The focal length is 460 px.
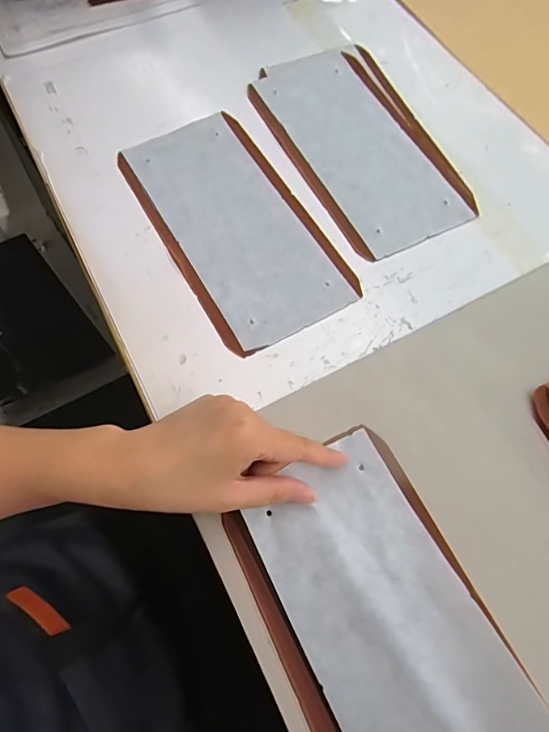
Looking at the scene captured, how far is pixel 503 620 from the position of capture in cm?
31.6

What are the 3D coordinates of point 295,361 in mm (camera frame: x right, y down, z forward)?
(17, -4, 372)

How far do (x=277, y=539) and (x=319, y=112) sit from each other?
41.6 cm

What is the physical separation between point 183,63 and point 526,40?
384 mm

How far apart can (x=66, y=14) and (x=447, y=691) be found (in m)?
0.73

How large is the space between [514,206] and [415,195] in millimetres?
92

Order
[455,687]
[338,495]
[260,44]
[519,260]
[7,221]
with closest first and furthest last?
[455,687], [338,495], [519,260], [260,44], [7,221]

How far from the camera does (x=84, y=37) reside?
52.1 centimetres

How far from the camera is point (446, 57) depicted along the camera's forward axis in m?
0.52

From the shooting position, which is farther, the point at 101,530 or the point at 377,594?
the point at 101,530

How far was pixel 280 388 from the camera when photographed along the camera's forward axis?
1.195 ft

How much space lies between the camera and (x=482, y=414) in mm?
349

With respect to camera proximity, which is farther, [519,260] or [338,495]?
[519,260]

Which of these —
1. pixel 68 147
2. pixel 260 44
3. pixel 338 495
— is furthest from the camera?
pixel 260 44

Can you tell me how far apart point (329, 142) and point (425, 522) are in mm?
365

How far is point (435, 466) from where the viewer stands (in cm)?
33.8

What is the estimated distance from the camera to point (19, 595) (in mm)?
391

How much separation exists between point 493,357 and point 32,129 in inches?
18.81

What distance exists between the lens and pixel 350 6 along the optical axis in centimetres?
54.9

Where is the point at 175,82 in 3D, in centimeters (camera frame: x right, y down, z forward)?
(-10.5, -30.1, 49.3)

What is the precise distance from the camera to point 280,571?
0.30 meters

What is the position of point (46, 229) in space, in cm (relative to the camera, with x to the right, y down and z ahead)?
(-30.2, -18.1, 61.5)

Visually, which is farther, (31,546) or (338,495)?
(31,546)
